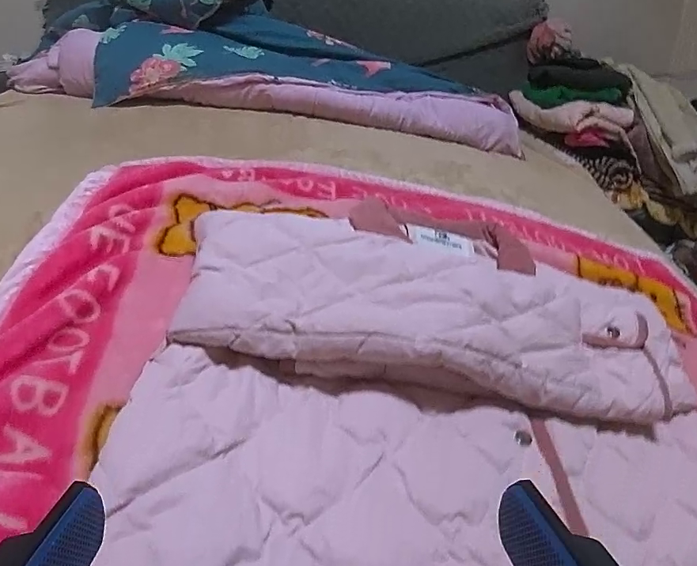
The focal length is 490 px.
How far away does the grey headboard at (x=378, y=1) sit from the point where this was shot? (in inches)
About 70.1 inches
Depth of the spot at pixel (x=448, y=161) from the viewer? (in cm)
About 110.9 centimeters
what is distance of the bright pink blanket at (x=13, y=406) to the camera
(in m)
About 0.268 meters
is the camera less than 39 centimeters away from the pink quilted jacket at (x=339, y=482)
Yes
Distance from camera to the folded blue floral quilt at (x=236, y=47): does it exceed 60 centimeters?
Yes
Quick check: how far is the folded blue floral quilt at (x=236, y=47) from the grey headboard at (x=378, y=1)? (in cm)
About 87.4 centimeters
